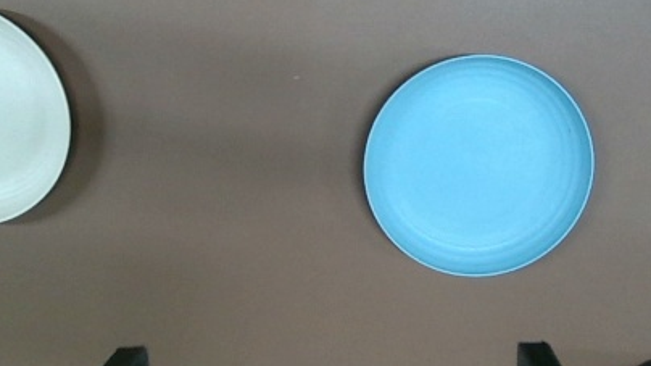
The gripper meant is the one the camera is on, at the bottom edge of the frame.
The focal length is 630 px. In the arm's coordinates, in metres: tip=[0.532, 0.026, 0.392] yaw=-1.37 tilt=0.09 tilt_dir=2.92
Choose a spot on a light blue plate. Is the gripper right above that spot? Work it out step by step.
Light blue plate: pixel (479, 165)
Spot straight below the gripper: (377, 104)
Offset right in the picture ≈ 0.092 m
Offset up in the picture ≈ -0.056 m
Picture right, in the arm's axes = (cos(yaw), sin(yaw)) = (cos(-1.37), sin(-1.37)) = (0.199, -0.980)
Picture up, in the arm's axes = (-sin(yaw), cos(yaw)) = (0.980, 0.199)
Move = offset right × picture right + offset up × picture up = 0.092 × (0.199, -0.980) + (-0.056) × (0.980, 0.199) = (-0.037, -0.101) m
Target = tip + move = (0.532, 0.026) + (-0.037, -0.101) = (0.495, -0.075) m
Distance to move = √((-0.037)² + (-0.101)²) = 0.108 m
Lined up (within 0.02 m)? 0.108 ≥ 0.02, so no
